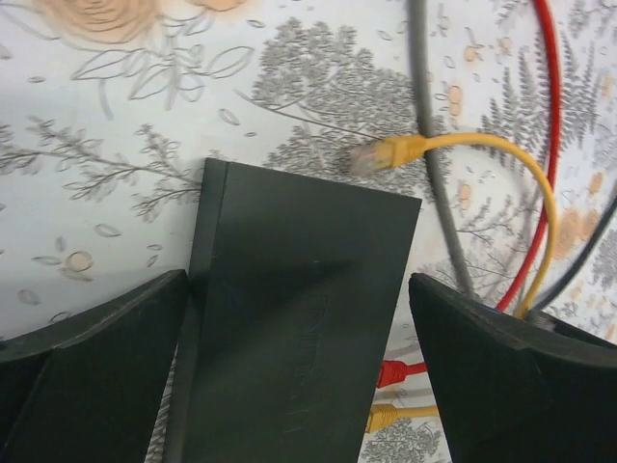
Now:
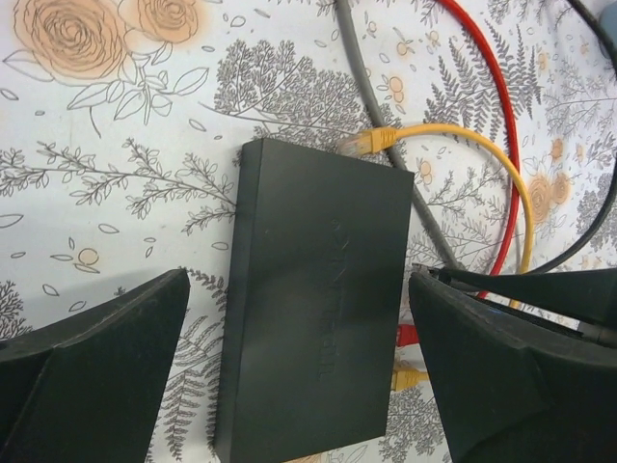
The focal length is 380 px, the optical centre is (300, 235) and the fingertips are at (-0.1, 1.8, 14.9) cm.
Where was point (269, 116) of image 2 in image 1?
[312, 115]
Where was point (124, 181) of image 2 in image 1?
[133, 176]
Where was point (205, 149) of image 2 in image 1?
[234, 148]
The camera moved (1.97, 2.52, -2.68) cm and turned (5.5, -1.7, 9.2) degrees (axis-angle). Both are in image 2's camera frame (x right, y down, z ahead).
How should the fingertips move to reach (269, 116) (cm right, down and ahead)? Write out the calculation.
Match in image 1: (312, 115)
Lens distortion: small
Without the rotation = (312, 115) rotated by (-5.5, 1.7, -9.2) degrees = (307, 153)
Shift in x = 307 - 269 = 38 px
Pixels from centre = 307 - 300 = 7 px
Depth = (focal length * move right - pixels from centre * move ahead) / shift = (380 * 1.97 - 7 * (-2.68)) / 38 = (748.6 - (-18.76)) / 38 = 767.36 / 38 = 20.2 cm
Right of the camera = (x - centre x) * depth / focal length = (269 - 300) * 20.2 / 380 = -1.6 cm
Down from the camera = (y - centre y) * depth / focal length = (116 - 235) * 20.2 / 380 = -6.3 cm
Offset = (right, down, depth) - fingertips = (-1.6, -6.3, 20.2) - (-0.1, 1.8, 14.9) = (-1.5, -8.1, 5.3) cm
Between the fingers? no
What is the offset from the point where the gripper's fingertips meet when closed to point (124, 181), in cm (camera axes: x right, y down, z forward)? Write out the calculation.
Match in image 1: (133, 176)
Lens distortion: small
Without the rotation = (133, 176) rotated by (-5.5, 1.7, -9.2) degrees = (143, 239)
Shift in y = 239 - 181 = 58 px
Pixels from centre = 239 - 235 = 4 px
Depth = (focal length * move down - pixels from centre * move ahead) / shift = (380 * 2.52 - 4 * (-2.68)) / 58 = (957.6 - (-10.72)) / 58 = 968.32 / 58 = 16.7 cm
Right of the camera = (x - centre x) * depth / focal length = (124 - 300) * 16.7 / 380 = -7.7 cm
Down from the camera = (y - centre y) * depth / focal length = (181 - 235) * 16.7 / 380 = -2.4 cm
Offset = (right, down, depth) - fingertips = (-7.7, -2.4, 16.7) - (-0.1, 1.8, 14.9) = (-7.6, -4.2, 1.8) cm
Between the fingers? no
